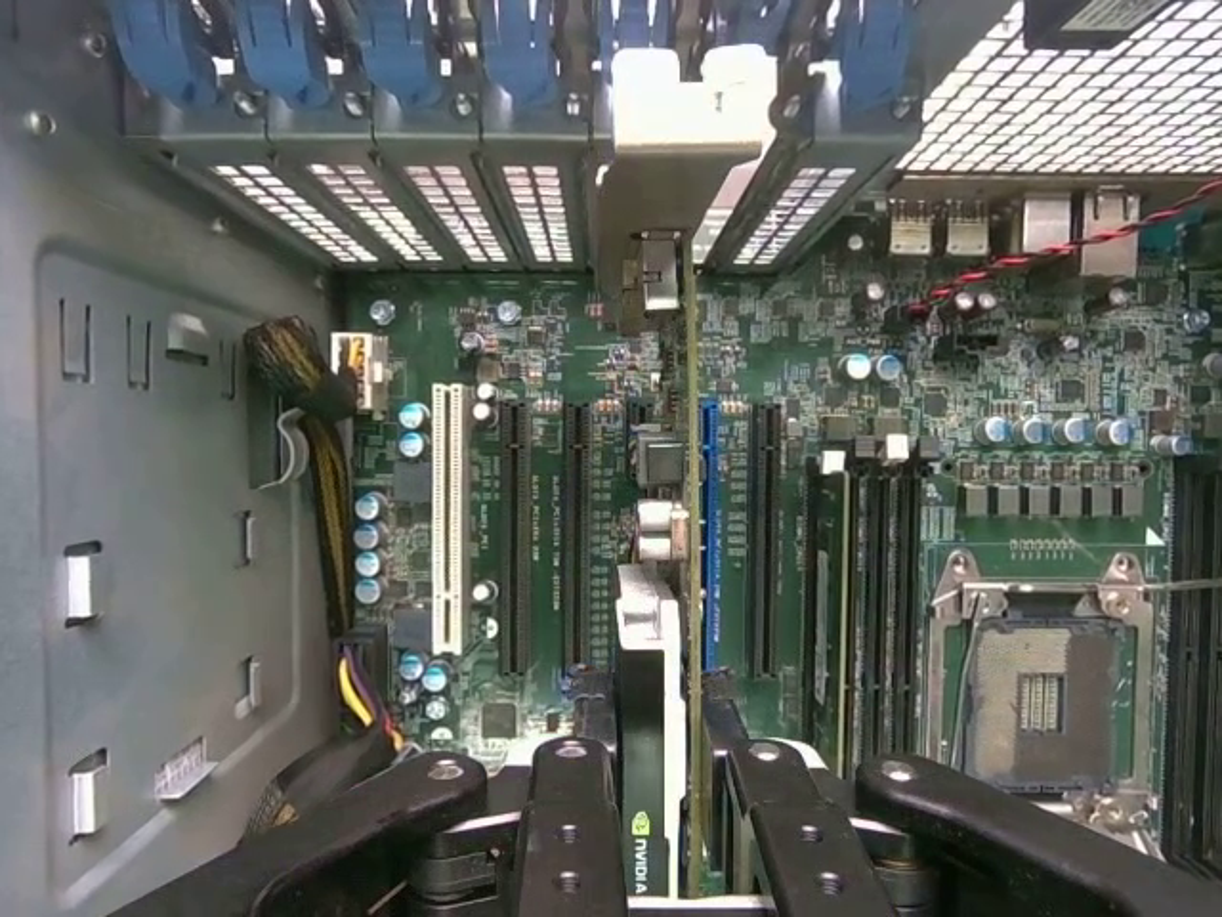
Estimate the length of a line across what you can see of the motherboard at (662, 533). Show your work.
Real span ~ 27.3 cm
Edges: (358, 532), (1177, 537)
Apparent span = sqrt((1177 - 358)**2 + (537 - 532)**2) = 819 px
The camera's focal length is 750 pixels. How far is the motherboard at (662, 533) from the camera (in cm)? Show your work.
Depth = focal length * real span / apparent span = 750 * 27.3 / 819 = 25.0 cm
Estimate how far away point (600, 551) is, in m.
0.250
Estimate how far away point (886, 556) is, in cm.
24.8
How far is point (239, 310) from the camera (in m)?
0.186
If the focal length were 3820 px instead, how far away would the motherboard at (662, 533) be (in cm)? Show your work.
Depth = focal length * real span / apparent span = 3820 * 27.3 / 819 = 127.3 cm
